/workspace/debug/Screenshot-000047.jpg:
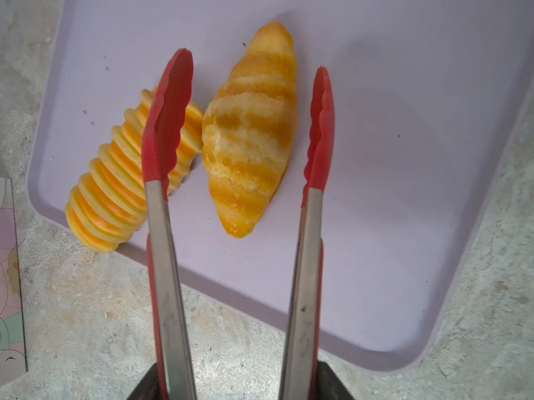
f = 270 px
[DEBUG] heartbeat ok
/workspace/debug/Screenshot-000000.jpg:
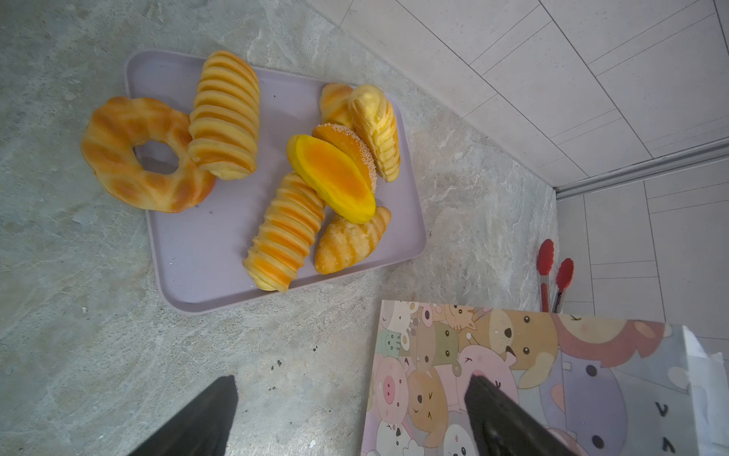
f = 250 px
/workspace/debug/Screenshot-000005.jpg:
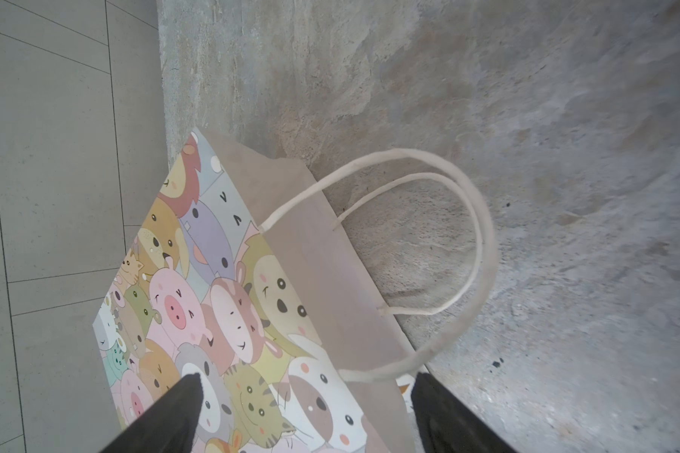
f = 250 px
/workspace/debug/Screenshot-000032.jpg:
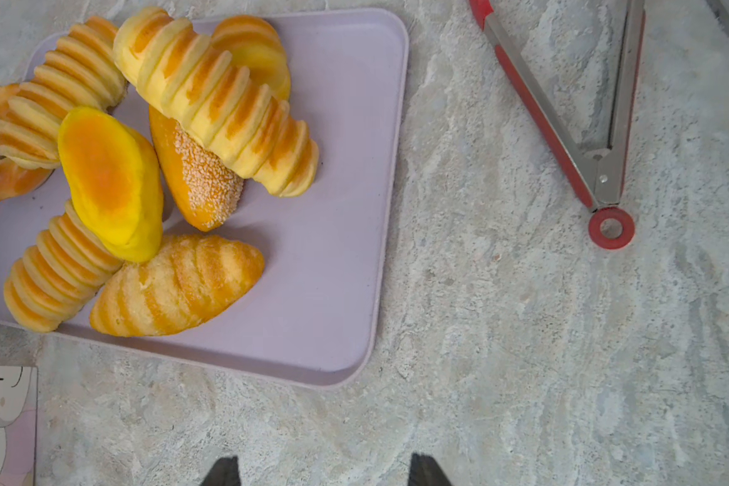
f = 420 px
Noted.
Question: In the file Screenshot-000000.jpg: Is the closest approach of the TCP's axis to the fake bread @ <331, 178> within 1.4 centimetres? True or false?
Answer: False

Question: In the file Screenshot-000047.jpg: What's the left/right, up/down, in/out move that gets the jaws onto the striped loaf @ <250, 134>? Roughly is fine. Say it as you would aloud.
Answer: Right one centimetre, then up six centimetres, then forward eleven centimetres

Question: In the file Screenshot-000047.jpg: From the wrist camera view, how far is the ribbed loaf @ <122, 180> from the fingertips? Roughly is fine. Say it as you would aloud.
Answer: Sixteen centimetres

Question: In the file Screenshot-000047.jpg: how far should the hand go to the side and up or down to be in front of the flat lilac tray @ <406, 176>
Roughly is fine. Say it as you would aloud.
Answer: Right twelve centimetres, then up three centimetres

